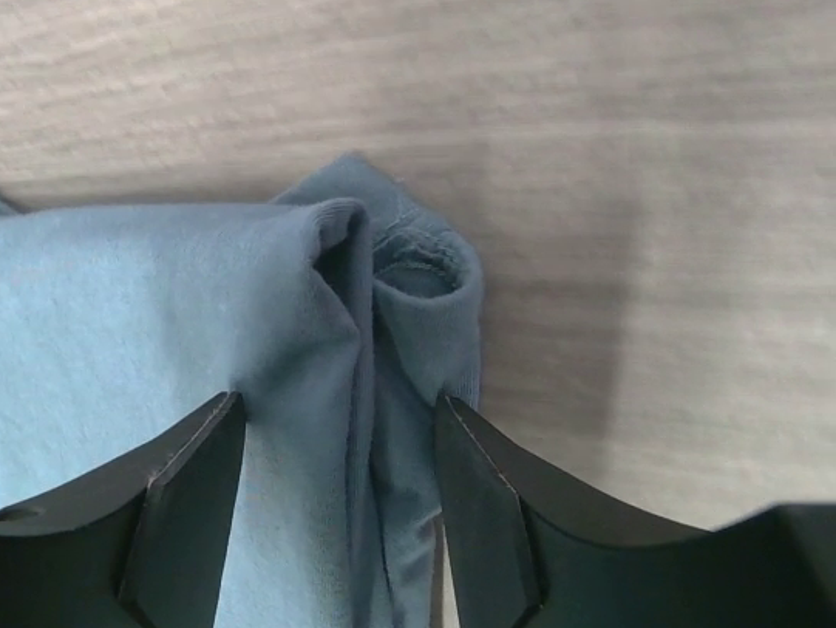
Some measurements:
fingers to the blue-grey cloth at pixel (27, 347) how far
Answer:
~11.4 centimeters
